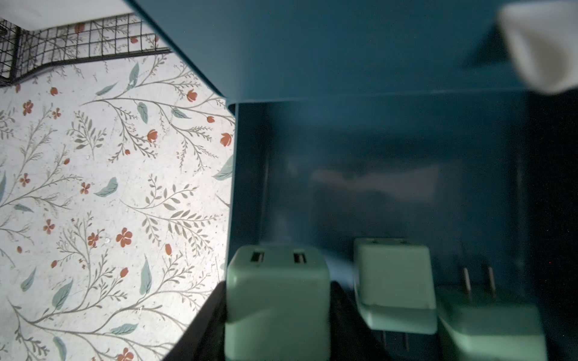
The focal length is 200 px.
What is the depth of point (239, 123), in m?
0.11
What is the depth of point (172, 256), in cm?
17.9
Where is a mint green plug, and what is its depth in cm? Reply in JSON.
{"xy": [278, 279], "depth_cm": 7.1}
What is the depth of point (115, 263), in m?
0.19
